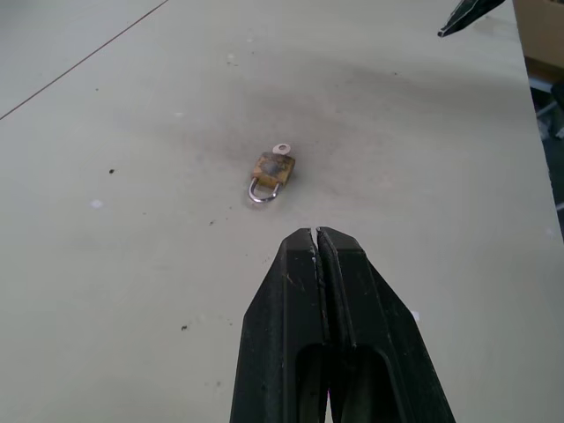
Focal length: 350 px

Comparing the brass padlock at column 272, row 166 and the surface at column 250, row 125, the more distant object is the surface at column 250, row 125.
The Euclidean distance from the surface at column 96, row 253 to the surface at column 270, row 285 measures 14.7 centimetres.
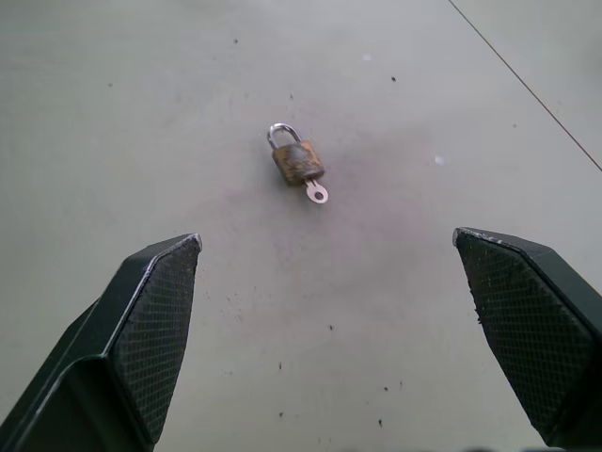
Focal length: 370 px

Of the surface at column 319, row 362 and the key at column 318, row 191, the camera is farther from the key at column 318, row 191.
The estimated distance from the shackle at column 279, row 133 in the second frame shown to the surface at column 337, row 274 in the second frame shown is 10.0 centimetres.
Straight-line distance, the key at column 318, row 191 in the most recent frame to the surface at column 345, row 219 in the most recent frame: 2.2 centimetres.
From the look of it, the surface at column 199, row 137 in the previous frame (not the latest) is 24.7 centimetres from the camera.
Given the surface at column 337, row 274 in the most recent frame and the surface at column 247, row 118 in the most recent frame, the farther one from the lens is the surface at column 247, row 118 in the most recent frame.
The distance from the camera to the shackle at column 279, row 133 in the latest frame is 24.0 centimetres.
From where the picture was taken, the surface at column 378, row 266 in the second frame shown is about 20.2 centimetres away.
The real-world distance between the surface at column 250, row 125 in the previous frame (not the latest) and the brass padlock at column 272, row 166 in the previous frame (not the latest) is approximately 5.3 centimetres.
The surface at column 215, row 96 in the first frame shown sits 27.7 centimetres from the camera.
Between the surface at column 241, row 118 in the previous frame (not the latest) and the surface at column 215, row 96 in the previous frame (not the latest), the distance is 3.2 centimetres.
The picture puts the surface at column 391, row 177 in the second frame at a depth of 23.1 centimetres.
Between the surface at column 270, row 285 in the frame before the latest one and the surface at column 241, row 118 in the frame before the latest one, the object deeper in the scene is the surface at column 241, row 118 in the frame before the latest one.
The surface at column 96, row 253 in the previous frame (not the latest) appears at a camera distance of 18.3 centimetres.
